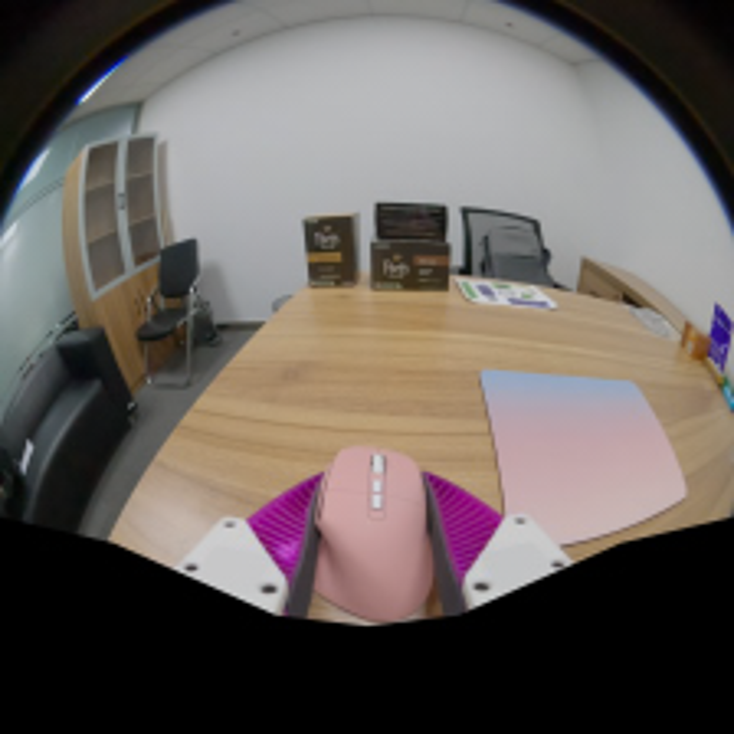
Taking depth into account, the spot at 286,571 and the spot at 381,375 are 10.0 inches apart.
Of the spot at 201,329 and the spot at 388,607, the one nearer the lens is the spot at 388,607.
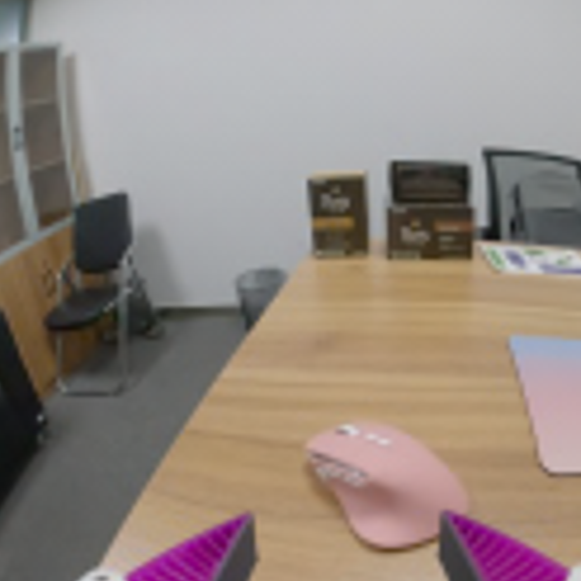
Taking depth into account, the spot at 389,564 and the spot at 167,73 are 87.0 inches apart.
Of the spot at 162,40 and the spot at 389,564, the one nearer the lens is the spot at 389,564.
